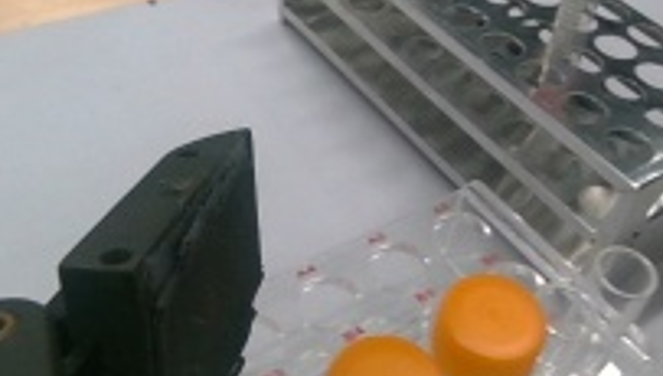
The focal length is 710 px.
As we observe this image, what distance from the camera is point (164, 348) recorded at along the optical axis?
0.072 metres

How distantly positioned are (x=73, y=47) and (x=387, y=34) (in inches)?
6.67

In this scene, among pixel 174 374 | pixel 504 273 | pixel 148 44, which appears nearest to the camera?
pixel 174 374

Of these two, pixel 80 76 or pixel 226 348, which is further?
pixel 80 76

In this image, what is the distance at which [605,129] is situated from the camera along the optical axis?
0.820 ft

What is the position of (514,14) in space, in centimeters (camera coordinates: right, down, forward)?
(8.2, -7.7, 30.8)

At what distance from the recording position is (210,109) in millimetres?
361

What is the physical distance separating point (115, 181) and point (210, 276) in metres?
0.251

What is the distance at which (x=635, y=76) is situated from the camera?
275 millimetres

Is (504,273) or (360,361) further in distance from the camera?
(504,273)

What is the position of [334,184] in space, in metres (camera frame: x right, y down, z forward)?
(0.003, -0.002, 0.328)

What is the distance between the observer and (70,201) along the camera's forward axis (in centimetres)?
31.1

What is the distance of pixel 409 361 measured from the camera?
122 millimetres

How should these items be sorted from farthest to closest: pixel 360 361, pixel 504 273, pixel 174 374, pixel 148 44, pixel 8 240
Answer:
1. pixel 148 44
2. pixel 8 240
3. pixel 504 273
4. pixel 360 361
5. pixel 174 374

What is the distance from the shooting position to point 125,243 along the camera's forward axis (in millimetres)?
72

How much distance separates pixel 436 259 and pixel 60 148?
201 mm

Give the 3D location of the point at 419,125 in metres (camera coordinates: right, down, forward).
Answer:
(0.043, -0.029, 0.335)

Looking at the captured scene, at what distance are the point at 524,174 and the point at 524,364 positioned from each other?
16.2cm

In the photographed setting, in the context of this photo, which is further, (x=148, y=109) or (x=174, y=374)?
(x=148, y=109)

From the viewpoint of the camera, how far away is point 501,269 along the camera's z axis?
0.669 feet

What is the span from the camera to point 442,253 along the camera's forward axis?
0.684 feet

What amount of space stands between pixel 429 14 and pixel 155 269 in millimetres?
250

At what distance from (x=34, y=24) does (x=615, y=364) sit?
380 millimetres
